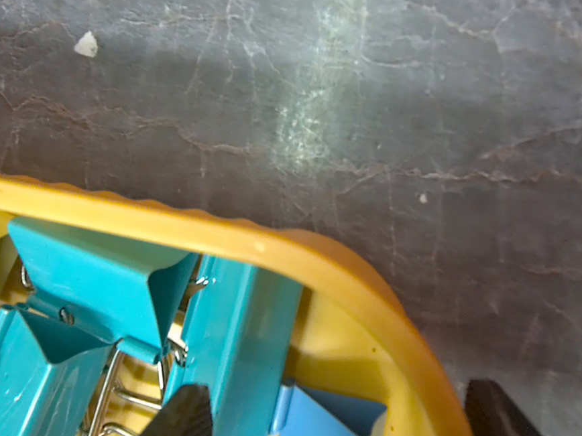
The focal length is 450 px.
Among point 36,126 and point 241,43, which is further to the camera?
point 36,126

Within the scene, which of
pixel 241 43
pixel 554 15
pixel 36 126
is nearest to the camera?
pixel 554 15

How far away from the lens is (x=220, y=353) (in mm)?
130

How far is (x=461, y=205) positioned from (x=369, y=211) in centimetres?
2.9

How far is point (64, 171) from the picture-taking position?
0.567ft

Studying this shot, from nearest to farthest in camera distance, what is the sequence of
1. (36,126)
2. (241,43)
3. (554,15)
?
(554,15) < (241,43) < (36,126)

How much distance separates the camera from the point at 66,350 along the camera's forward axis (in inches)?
5.59

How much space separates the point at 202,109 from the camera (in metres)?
0.157

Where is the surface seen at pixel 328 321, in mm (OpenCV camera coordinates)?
(13, 29, 146)

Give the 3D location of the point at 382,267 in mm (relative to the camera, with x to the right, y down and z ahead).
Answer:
(31, 14, 149)

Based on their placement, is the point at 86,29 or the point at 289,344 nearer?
the point at 289,344

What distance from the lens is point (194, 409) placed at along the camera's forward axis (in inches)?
3.61

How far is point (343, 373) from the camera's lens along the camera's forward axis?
146 millimetres

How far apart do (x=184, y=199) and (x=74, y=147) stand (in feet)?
0.152

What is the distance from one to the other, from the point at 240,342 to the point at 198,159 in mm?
62

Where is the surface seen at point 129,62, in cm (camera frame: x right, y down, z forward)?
(-5.7, -5.3, 16.2)

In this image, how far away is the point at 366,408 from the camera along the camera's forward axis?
0.453 ft

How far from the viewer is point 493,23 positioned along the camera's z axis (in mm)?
130

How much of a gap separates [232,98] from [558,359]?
130 mm

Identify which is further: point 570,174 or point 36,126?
point 36,126

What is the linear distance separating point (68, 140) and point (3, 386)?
0.076 metres

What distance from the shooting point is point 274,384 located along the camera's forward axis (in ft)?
0.461

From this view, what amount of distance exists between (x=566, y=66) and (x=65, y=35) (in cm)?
17.2
